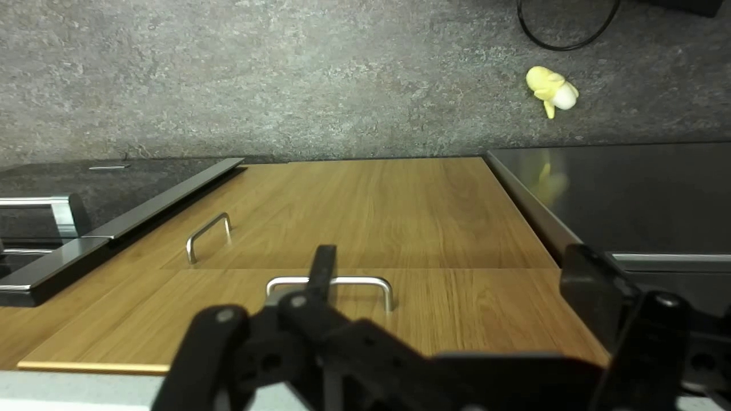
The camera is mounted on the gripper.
Which way across the photo must the handle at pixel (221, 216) be dragged so that it reaches the yellow toy? Choose right or left.
A: left
B: right
B

Would carrying the yellow toy to the handle move it farther from the camera or closer to the camera?
A: closer
B: farther
A

Judging by the image, which way, down or up, should the yellow toy go to reach the handle?
A: up
B: down
B

